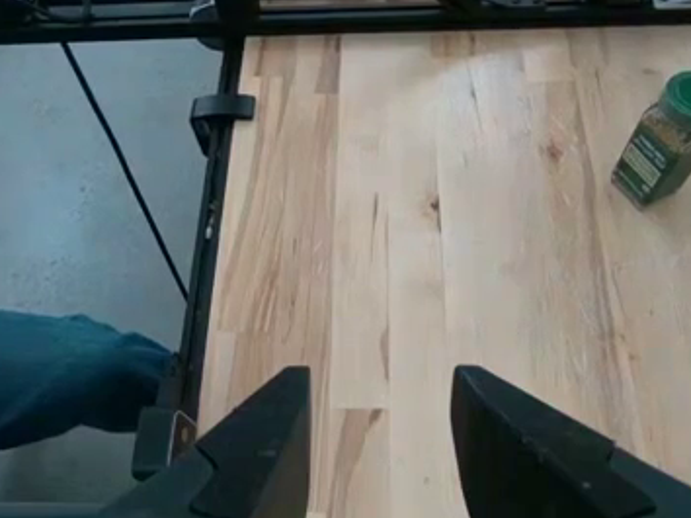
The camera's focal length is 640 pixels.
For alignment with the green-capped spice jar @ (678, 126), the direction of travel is right.
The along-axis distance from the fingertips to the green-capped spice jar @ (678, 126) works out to 358 mm.
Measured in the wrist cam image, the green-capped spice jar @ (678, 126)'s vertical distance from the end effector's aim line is 9 mm up.
